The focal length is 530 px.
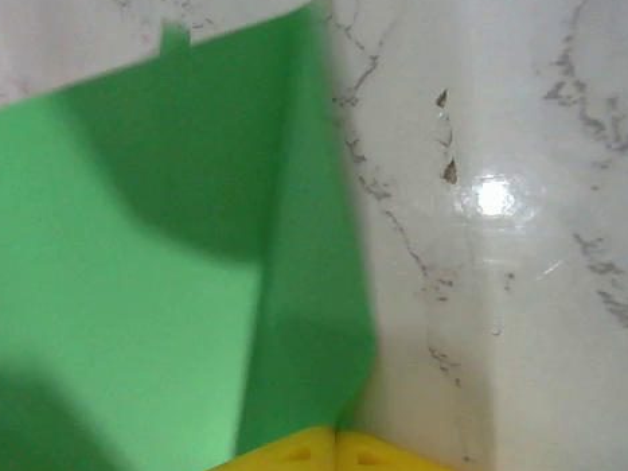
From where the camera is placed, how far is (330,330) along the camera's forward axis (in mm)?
94

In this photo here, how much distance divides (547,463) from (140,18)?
0.456 feet

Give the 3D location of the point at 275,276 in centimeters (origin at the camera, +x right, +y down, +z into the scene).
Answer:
(-0.8, 0.8, 10.4)

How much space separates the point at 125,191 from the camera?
0.417ft

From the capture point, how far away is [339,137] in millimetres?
90

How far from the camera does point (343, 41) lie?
0.087 meters

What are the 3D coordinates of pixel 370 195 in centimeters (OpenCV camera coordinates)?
(0.9, -0.6, 8.6)

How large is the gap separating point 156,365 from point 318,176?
68mm

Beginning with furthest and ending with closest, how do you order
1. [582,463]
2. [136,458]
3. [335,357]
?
[136,458] > [335,357] > [582,463]

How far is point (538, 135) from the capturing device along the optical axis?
6.3cm

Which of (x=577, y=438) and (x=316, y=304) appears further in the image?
(x=316, y=304)

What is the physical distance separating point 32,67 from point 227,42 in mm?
158

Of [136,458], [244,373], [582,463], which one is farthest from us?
[136,458]

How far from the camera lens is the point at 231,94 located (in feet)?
0.341

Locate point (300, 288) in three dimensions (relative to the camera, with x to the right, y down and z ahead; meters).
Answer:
(-0.002, 0.010, 0.099)

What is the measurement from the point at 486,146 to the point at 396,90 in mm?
18

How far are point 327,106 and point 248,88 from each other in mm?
19

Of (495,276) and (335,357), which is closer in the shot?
(495,276)

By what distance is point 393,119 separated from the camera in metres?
0.080

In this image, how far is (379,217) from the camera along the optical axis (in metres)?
0.084

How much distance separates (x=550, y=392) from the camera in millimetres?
65

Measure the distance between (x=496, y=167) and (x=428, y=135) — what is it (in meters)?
0.012
